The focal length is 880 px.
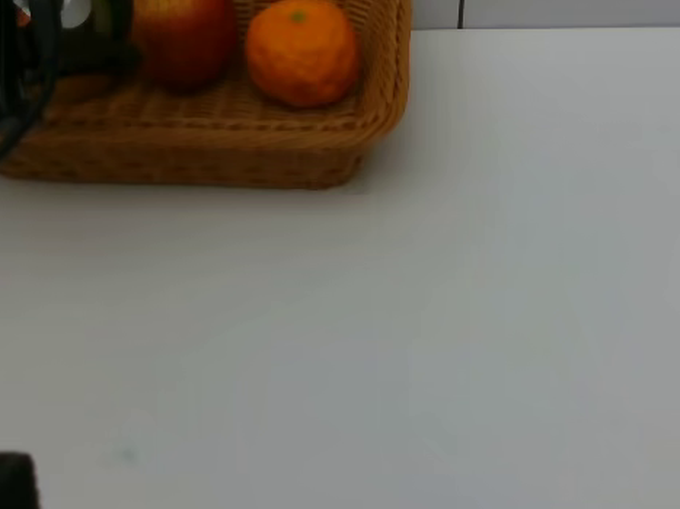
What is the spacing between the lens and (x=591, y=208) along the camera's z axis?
0.55 metres

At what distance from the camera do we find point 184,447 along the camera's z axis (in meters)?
0.44

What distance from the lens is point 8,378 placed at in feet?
1.54

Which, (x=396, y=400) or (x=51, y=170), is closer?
(x=396, y=400)

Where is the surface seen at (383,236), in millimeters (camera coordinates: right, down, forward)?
(27, -11, 538)

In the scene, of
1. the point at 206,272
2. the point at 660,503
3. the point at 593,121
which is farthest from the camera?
the point at 593,121

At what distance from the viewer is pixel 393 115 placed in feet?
1.68

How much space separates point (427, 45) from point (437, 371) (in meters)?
0.30

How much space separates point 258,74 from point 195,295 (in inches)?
6.45

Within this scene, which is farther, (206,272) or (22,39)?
(206,272)

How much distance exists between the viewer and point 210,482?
42.7 cm

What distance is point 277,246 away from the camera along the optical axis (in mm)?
532

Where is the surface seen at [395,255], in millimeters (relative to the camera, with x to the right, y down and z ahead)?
(33, 0, 526)

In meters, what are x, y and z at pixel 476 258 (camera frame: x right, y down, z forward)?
(0.081, 0.002, 0.524)

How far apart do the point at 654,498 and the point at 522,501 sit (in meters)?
0.06

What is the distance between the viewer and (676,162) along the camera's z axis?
58.0 centimetres

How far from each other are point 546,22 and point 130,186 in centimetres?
34.2

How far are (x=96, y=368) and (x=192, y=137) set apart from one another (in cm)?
13.7

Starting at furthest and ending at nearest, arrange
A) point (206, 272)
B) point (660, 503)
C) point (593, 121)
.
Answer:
1. point (593, 121)
2. point (206, 272)
3. point (660, 503)

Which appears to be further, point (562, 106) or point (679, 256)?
point (562, 106)

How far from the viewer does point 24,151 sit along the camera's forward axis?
53.9cm

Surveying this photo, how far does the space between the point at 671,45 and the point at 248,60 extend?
1.060ft

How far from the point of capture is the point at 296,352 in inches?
18.83
